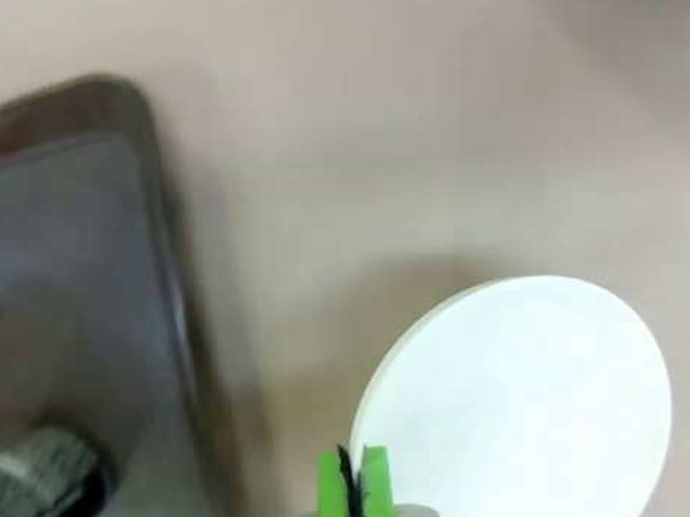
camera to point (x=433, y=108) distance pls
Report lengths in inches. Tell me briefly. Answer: The distance from the camera to point (x=433, y=108) is 9.0 in.
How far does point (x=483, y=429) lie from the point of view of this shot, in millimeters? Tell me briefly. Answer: From the lens, point (x=483, y=429) is about 170 mm away.
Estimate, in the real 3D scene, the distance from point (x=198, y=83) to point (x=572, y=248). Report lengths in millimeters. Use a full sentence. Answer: In the real scene, point (x=198, y=83) and point (x=572, y=248) are separated by 185 mm, point to point.
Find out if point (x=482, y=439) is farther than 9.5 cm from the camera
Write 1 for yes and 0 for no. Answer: 1
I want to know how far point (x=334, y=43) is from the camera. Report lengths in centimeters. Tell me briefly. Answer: The z-distance from the camera to point (x=334, y=43) is 22.3 cm.
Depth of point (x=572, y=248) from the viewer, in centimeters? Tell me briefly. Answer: In camera coordinates, point (x=572, y=248) has a depth of 23.7 cm.
